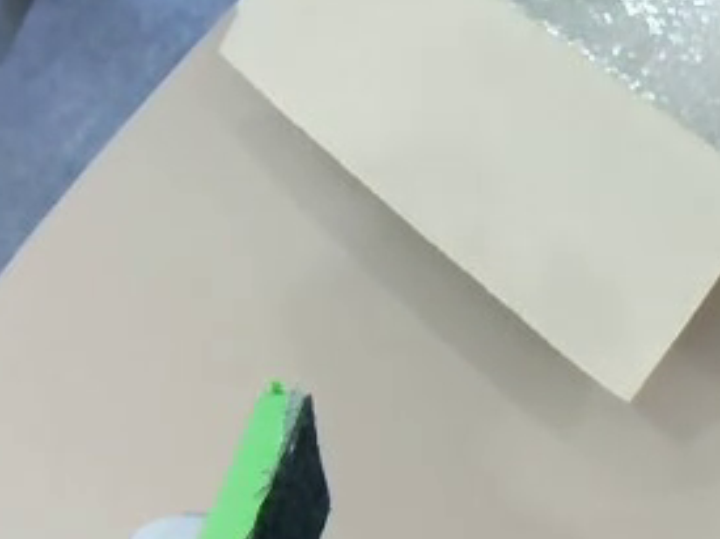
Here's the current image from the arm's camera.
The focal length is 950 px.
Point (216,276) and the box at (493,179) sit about 203 millimetres from each other.
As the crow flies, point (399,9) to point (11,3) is 1800 millimetres.
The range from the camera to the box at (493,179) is 479 millimetres.
